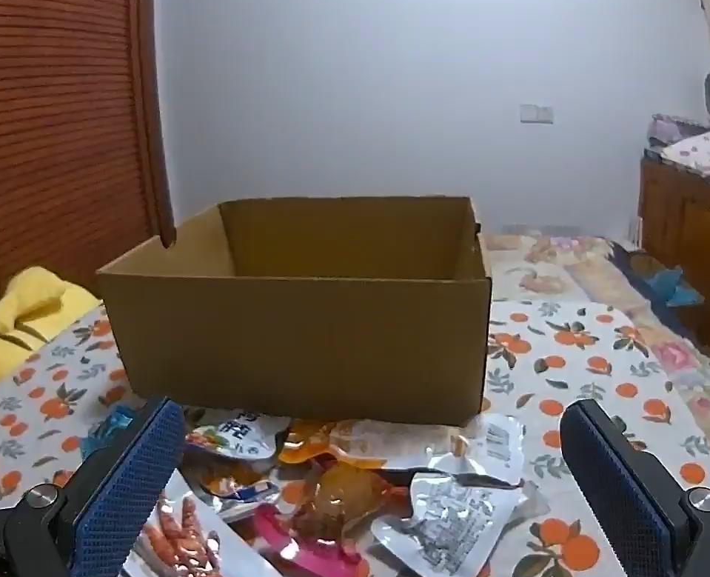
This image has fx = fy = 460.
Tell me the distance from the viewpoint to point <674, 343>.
84.7 centimeters
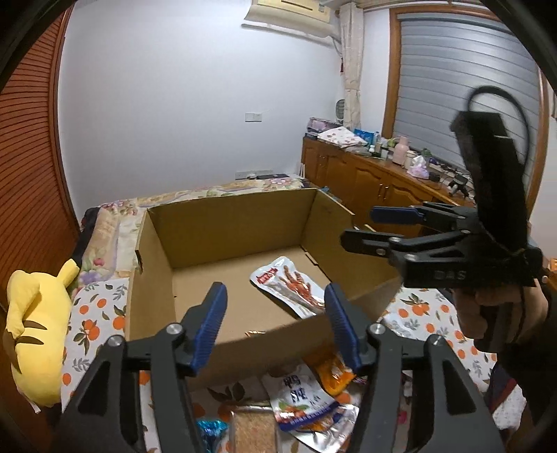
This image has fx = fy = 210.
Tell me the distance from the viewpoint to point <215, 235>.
35.4 centimeters
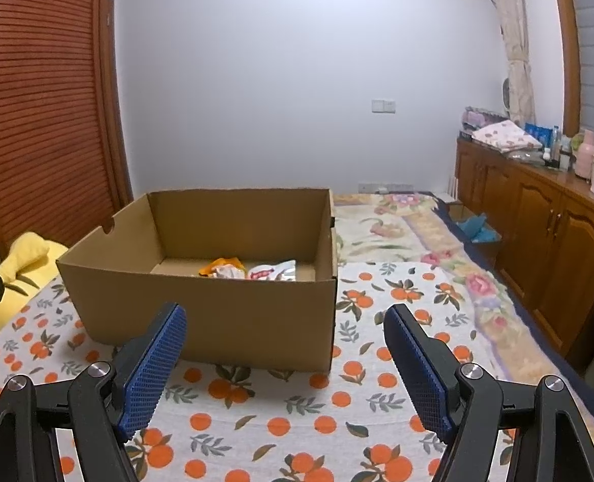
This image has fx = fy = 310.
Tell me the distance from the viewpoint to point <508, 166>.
141.1 centimeters
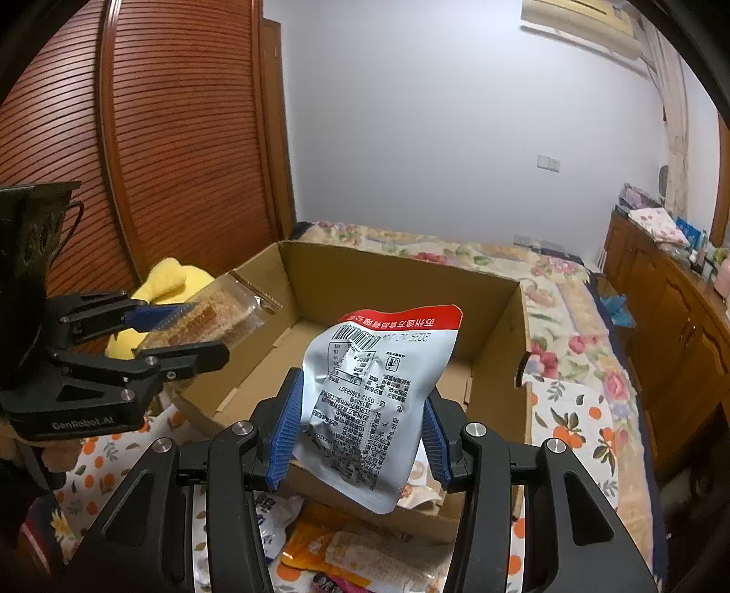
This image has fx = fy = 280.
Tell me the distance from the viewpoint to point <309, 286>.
37.8 centimeters
